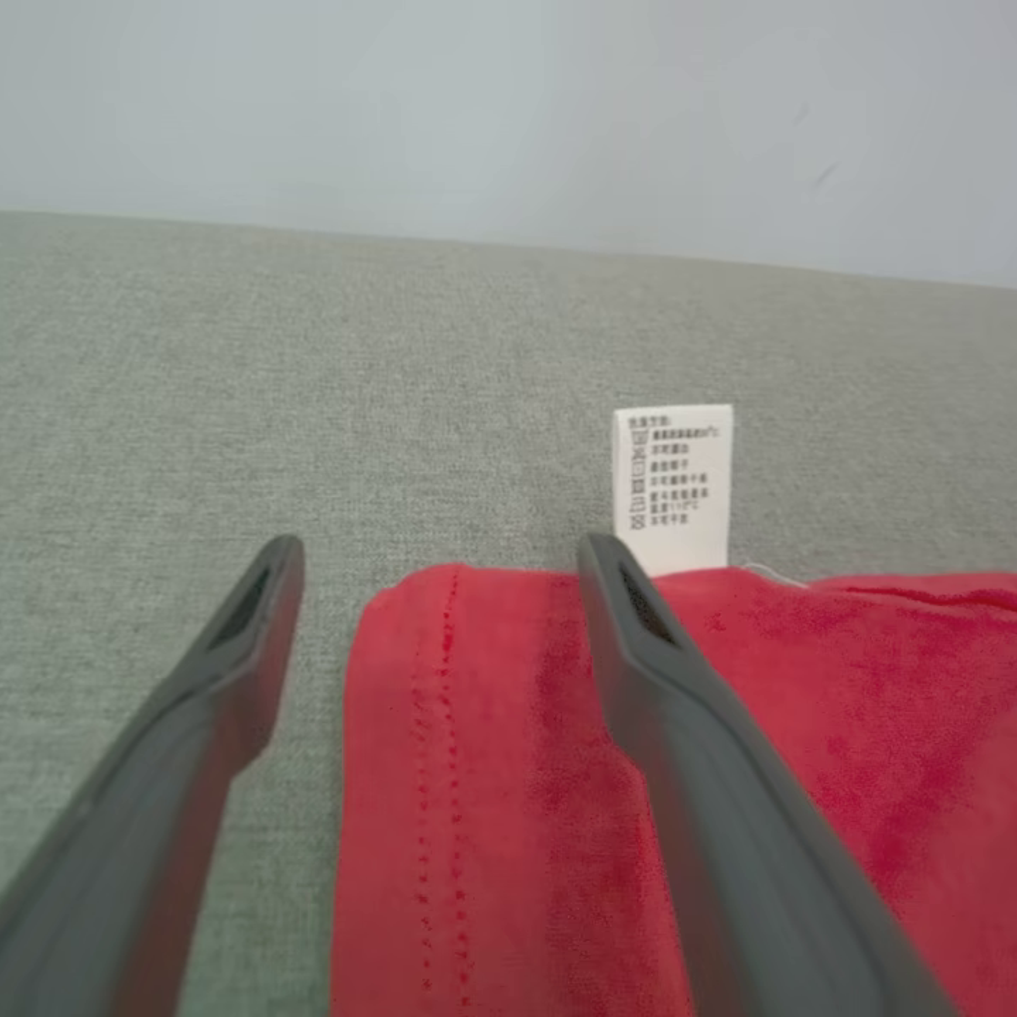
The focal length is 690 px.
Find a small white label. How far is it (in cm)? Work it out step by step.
Location: (674, 439)
Opposite edges: (673, 407), (673, 571)
Span in the image = 571 − 407 = 164 px
Real span ≈ 3.2 cm
Depth = focal length × real span / span in the image = 690 × 3.2 / 164 = 13.5 cm
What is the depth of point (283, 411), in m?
0.184
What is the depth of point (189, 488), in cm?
16.1
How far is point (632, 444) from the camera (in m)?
0.125
